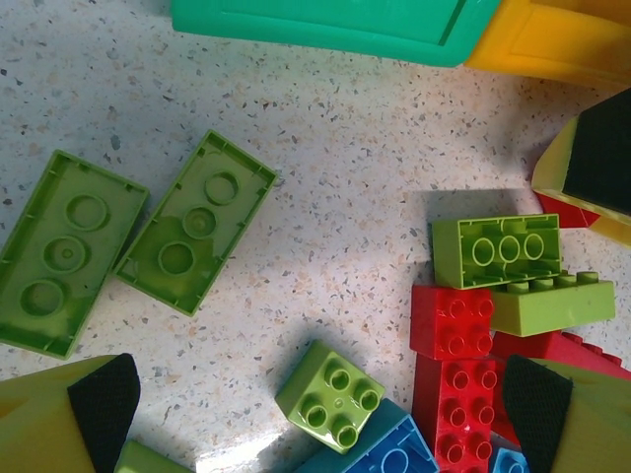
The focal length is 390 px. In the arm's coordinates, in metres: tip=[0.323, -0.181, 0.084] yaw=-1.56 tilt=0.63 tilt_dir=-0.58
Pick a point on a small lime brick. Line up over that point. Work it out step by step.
Small lime brick: at (330, 393)
Going straight down, the gripper lands at: (255, 324)
Error right in the picture ≈ 0.027 m
Error up in the picture ≈ -0.026 m
Picture right, in the arm's axes = (cos(yaw), sin(yaw)) = (cos(-1.56), sin(-1.56)) = (0.011, -1.000)
Picture up, in the arm's axes = (-sin(yaw), cos(yaw)) = (1.000, 0.011)
Move = error right · picture right + error up · picture up = 0.027 · (0.011, -1.000) + (-0.026) · (1.000, 0.011) = (-0.026, -0.027) m
Target = tip + move = (0.323, -0.181) + (-0.026, -0.027) = (0.297, -0.208) m
Distance to move = √((-0.026)² + (-0.027)²) = 0.037 m
Lined up before the move (within 0.02 m)? 0.037 ≥ 0.02, so no
